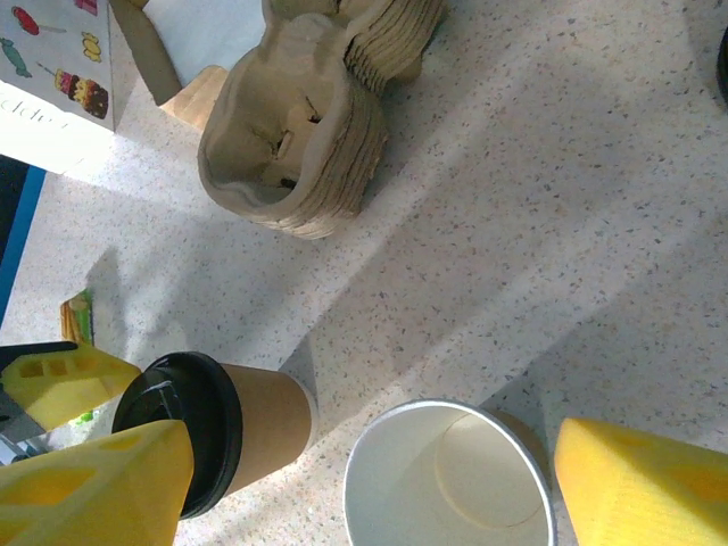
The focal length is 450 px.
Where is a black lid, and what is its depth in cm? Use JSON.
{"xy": [185, 387], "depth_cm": 22.8}
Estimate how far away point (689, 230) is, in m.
0.224
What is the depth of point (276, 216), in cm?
24.8
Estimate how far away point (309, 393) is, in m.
0.319
